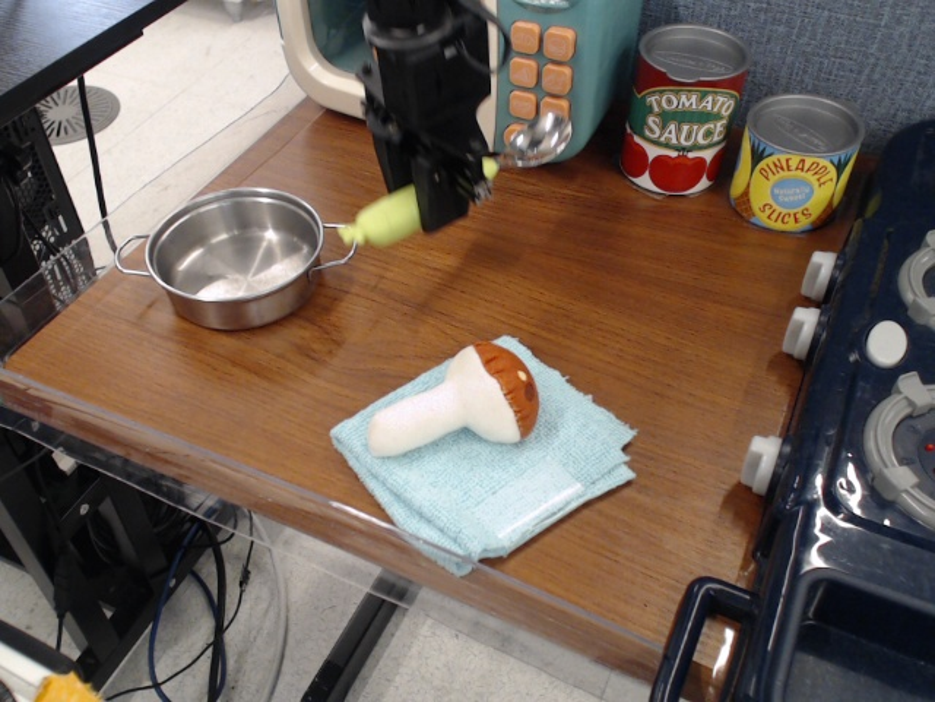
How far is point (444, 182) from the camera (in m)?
0.439
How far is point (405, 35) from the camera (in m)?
0.394
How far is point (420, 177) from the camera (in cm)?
44.1
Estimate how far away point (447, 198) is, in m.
0.460
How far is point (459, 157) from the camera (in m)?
0.435
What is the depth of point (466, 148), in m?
0.410
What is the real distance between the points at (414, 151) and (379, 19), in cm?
7.5
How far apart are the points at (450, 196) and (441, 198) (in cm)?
1.7
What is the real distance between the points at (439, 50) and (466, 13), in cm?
2.1
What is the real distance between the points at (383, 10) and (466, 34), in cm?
4.2
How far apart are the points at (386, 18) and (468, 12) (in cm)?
4.0
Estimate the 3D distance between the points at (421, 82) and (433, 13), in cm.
3.1
